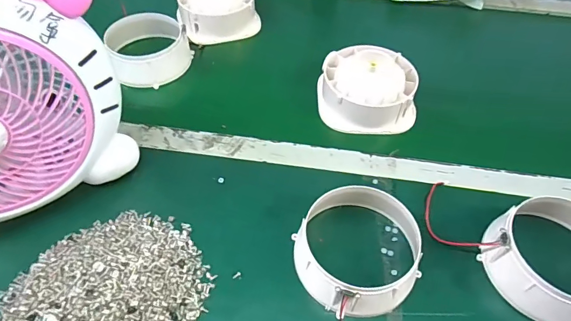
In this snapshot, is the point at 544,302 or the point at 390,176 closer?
the point at 544,302

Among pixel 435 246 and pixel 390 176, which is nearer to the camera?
pixel 435 246

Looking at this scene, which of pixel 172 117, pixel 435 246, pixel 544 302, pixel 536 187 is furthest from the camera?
pixel 172 117

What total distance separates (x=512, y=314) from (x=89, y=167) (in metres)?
0.475

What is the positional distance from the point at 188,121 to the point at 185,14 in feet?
0.586

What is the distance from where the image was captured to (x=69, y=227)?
47.0 centimetres

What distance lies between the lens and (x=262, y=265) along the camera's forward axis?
425 millimetres

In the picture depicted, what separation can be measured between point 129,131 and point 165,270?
8.41 inches

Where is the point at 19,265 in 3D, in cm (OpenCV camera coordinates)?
(-30.3, 11.9, 45.9)

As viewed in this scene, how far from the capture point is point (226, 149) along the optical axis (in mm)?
525

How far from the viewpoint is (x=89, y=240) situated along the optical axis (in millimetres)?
431

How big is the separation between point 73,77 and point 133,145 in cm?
12.0

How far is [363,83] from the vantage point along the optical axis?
55.3 centimetres

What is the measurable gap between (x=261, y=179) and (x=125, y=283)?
0.190 meters

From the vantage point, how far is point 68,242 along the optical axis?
43.1cm

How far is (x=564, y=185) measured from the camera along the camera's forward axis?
50.7 centimetres

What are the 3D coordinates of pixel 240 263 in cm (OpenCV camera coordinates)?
(-4.7, 10.8, 42.5)

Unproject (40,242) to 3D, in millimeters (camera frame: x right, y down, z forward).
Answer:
(-282, 94, 463)

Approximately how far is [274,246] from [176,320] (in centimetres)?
12.1

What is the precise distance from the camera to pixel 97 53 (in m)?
0.390

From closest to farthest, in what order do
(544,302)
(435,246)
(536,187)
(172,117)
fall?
(544,302)
(435,246)
(536,187)
(172,117)

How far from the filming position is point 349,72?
56.6 centimetres

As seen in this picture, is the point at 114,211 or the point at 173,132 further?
the point at 173,132
